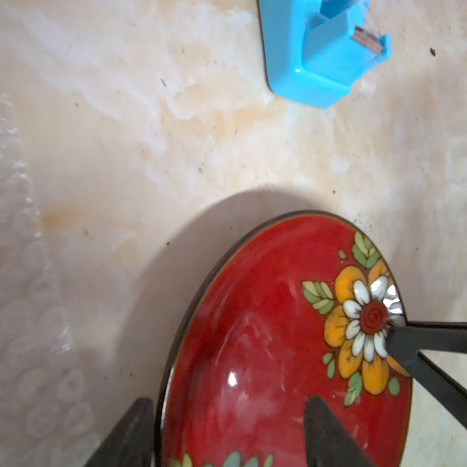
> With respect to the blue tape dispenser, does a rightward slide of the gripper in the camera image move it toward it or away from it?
Toward it
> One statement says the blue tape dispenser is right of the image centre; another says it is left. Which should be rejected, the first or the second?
The second
